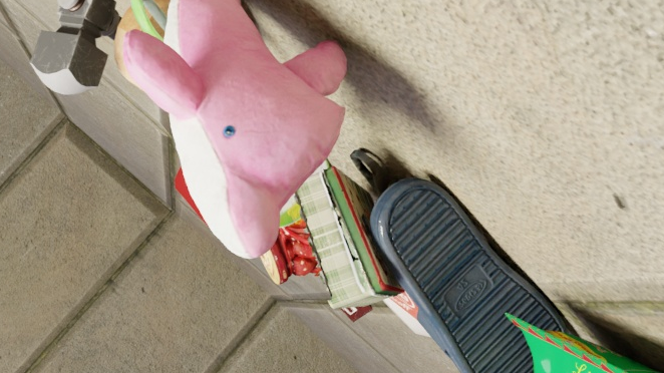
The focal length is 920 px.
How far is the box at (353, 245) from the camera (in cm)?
83.7
